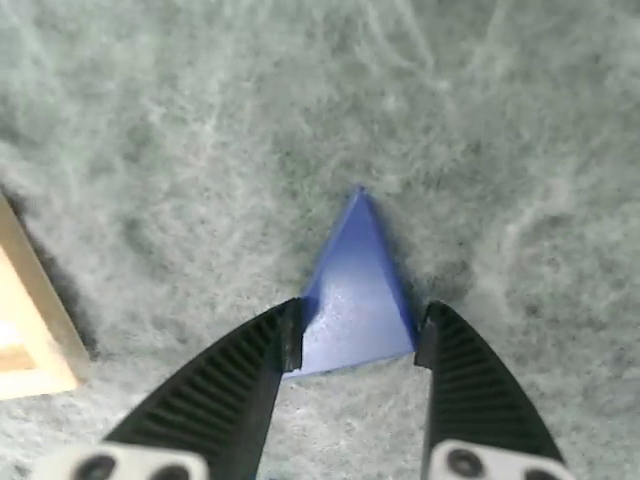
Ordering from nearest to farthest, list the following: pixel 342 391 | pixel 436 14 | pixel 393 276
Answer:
pixel 436 14
pixel 393 276
pixel 342 391

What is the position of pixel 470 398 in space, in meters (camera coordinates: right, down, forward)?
(0.030, 0.032, 0.089)

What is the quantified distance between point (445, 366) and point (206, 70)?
81mm

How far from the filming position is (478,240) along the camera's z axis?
0.362ft

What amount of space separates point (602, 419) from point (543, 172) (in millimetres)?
83

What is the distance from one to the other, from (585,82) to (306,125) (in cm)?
5.7

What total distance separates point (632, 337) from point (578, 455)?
0.047 metres

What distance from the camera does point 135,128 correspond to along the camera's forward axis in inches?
4.05

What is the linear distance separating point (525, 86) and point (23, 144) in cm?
11.2

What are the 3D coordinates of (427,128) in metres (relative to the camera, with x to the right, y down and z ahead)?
(0.024, -0.023, 0.099)

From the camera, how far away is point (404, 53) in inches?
3.61

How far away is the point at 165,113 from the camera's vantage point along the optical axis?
0.101 metres

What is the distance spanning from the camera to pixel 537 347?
124 mm

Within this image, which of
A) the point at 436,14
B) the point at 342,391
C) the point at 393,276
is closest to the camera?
the point at 436,14

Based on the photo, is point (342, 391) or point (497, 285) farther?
point (342, 391)

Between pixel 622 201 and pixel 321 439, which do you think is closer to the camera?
pixel 622 201

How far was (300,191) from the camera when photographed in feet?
0.353

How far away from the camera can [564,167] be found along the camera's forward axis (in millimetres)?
100

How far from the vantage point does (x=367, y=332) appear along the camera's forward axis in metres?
0.116

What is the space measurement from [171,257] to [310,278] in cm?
3.7

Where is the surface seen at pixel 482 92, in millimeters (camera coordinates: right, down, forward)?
(35, -29, 94)

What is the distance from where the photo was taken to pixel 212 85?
0.097 m

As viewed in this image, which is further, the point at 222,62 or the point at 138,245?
the point at 138,245
